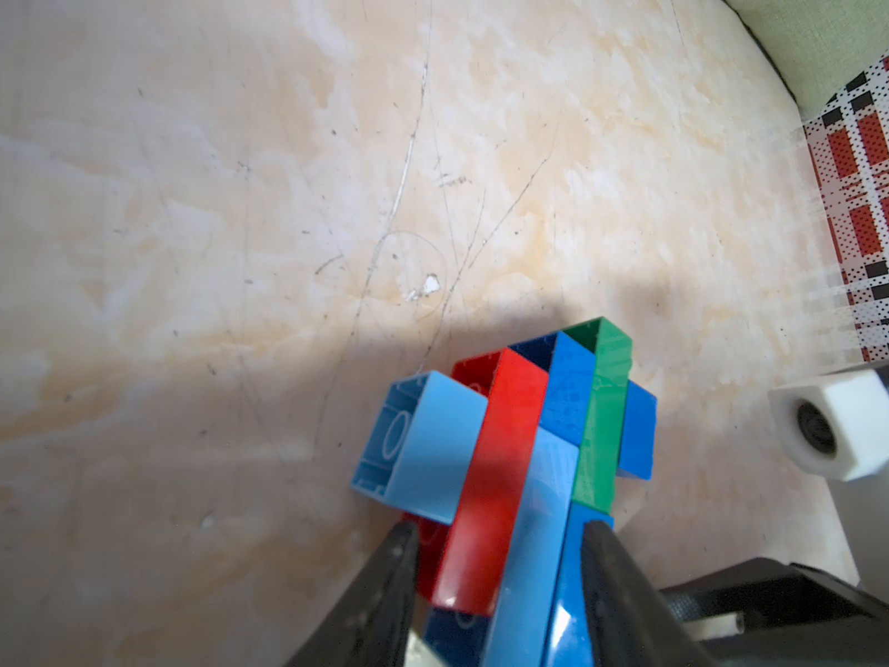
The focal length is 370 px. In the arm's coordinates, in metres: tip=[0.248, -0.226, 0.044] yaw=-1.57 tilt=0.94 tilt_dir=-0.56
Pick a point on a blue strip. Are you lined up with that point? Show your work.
Blue strip: pixel (537, 548)
Where the gripper would land if lowered straight down: (493, 540)
Gap right in the picture ≈ 0.014 m
Gap up in the picture ≈ -0.003 m
Picture right, in the arm's axes = (cos(yaw), sin(yaw)) = (cos(-1.57), sin(-1.57)) = (0.001, -1.000)
Picture up, in the arm's axes = (-sin(yaw), cos(yaw)) = (1.000, 0.001)
Move = gap right × picture right + gap up × picture up = 0.014 × (0.001, -1.000) + (-0.003) × (1.000, 0.001) = (-0.003, -0.014) m
New position = tip + move = (0.248, -0.226) + (-0.003, -0.014) = (0.245, -0.240) m
Distance to move = √((-0.003)² + (-0.014)²) = 0.014 m
Lined up (within 0.02 m)? 0.014 < 0.02, so yes
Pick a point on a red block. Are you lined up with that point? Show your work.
Red block: pixel (513, 416)
Where the gripper would land if lowered straight down: (493, 540)
Gap right in the picture ≈ 0.006 m
Gap up in the picture ≈ 0.030 m
Picture right, in the arm's axes = (cos(yaw), sin(yaw)) = (cos(-1.57), sin(-1.57)) = (0.001, -1.000)
Picture up, in the arm's axes = (-sin(yaw), cos(yaw)) = (1.000, 0.001)
Move = gap right × picture right + gap up × picture up = 0.006 × (0.001, -1.000) + 0.030 × (1.000, 0.001) = (0.030, -0.006) m
New position = tip + move = (0.248, -0.226) + (0.030, -0.006) = (0.278, -0.232) m
Distance to move = √(0.030² + (-0.006)²) = 0.031 m
Lined up (within 0.02 m)? 0.031 ≥ 0.02, so no
